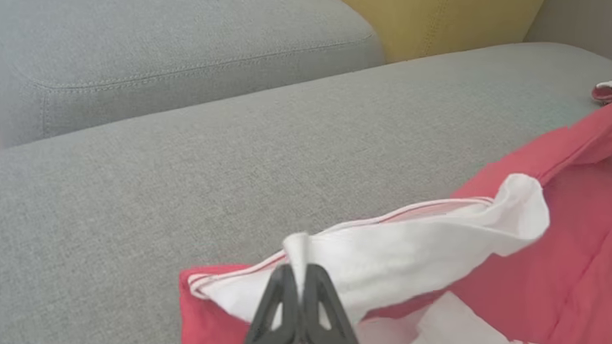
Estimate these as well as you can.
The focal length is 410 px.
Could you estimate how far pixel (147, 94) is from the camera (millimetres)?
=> around 491 mm
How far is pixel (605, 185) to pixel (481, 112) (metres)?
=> around 0.131 m
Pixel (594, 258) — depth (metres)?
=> around 0.271 m
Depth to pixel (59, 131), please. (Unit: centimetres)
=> around 45.6 cm
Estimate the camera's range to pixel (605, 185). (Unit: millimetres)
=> around 338 mm
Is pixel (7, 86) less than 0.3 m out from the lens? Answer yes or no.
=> no
